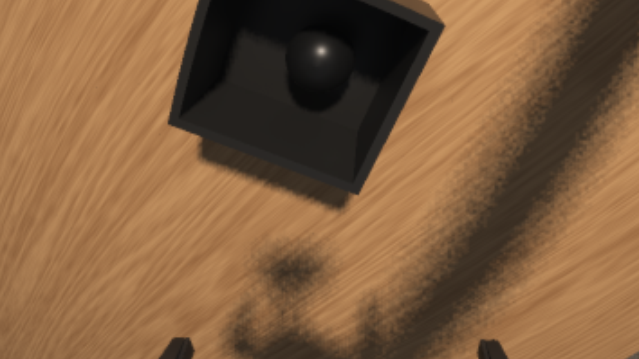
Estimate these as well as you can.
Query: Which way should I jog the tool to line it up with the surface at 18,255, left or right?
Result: left
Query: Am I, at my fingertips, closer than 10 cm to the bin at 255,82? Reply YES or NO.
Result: NO
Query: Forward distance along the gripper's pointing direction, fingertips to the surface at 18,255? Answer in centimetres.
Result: 20.6
